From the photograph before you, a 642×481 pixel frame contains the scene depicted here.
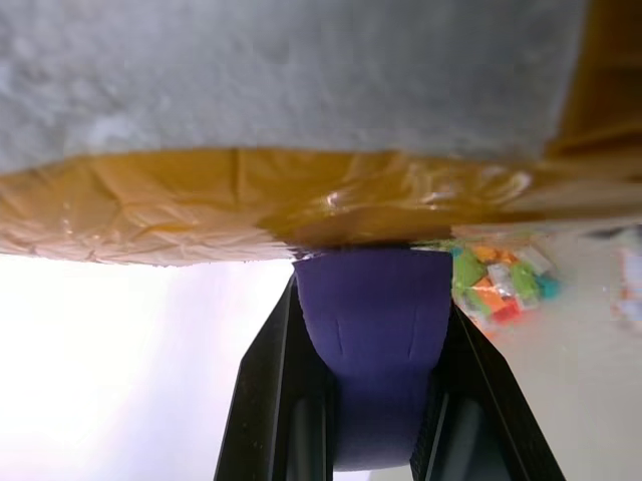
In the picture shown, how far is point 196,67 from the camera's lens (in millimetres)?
43

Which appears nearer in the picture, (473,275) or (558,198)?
(558,198)

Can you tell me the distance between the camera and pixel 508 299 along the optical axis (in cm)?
39.8

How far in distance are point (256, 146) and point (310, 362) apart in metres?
0.03

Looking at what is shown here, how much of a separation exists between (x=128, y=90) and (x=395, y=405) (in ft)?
0.20

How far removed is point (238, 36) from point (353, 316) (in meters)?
0.04

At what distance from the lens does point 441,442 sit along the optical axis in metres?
0.06

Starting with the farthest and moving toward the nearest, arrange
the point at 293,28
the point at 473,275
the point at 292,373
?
the point at 473,275
the point at 292,373
the point at 293,28

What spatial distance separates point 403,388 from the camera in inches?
2.59

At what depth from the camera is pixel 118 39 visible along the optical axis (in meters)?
0.04

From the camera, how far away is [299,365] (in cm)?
6.2

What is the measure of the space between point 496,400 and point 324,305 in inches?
1.18

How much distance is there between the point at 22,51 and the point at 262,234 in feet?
0.12

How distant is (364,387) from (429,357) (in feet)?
0.04

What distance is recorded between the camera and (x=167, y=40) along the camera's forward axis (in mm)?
41

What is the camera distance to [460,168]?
0.05 meters

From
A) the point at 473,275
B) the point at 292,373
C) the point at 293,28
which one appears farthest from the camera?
the point at 473,275

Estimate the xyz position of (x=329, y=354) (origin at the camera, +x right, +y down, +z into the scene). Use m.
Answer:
(0.001, 0.018, 0.064)

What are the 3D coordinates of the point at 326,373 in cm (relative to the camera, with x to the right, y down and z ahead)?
(0.1, 2.1, 6.3)

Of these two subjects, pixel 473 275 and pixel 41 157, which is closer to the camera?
pixel 41 157

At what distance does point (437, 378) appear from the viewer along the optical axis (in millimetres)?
64

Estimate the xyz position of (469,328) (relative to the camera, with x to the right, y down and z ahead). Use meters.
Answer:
(0.026, 0.015, 0.070)

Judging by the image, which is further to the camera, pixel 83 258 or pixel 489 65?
pixel 83 258
